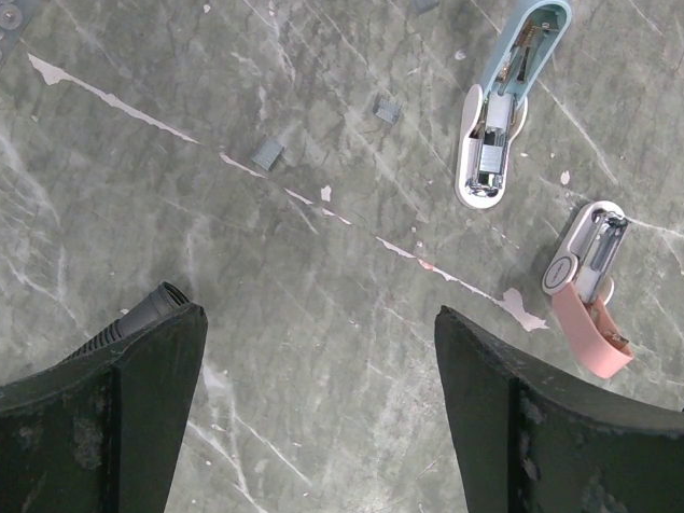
Let me know whether the surface at (529, 456) is farther from the camera than 20 centimetres.

No

Length of the straight line joining the surface at (204, 370) and the surface at (529, 456)? Give it in cm. Leave out the unit.

21

Can you tell if the surface at (557, 427) is closer to the camera than the surface at (259, 104)?

Yes

